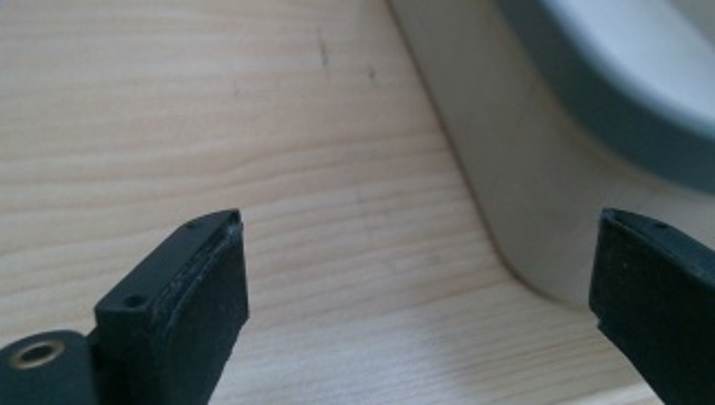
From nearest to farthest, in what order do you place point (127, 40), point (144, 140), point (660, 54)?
point (144, 140)
point (127, 40)
point (660, 54)

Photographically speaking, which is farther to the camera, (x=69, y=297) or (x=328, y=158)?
(x=328, y=158)

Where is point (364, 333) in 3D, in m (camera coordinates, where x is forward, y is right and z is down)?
(0.154, 0.002, 0.042)

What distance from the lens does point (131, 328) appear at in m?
0.064

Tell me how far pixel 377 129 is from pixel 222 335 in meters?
0.138

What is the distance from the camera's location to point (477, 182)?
0.183 meters

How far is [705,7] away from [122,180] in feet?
1.029

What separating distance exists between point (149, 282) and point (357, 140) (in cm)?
14.2

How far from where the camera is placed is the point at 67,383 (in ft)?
0.185

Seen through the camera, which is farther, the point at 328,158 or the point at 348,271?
the point at 328,158

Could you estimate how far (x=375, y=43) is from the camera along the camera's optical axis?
246 millimetres

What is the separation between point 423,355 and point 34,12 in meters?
0.244

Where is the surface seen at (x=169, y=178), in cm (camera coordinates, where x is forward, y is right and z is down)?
(18.5, -7.2, -0.9)

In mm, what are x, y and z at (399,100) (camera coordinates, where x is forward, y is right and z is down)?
(222, 20, -47)

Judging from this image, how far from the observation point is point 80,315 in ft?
0.493

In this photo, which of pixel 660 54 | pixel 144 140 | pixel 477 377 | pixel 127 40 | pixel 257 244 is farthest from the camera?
pixel 660 54

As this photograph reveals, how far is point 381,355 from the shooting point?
0.150 m

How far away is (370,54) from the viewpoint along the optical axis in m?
0.240

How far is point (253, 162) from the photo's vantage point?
0.193 metres

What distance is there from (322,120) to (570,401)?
0.142 metres

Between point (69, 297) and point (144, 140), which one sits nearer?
point (69, 297)

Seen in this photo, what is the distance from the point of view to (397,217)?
182mm

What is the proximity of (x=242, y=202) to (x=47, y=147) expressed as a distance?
8.1 cm
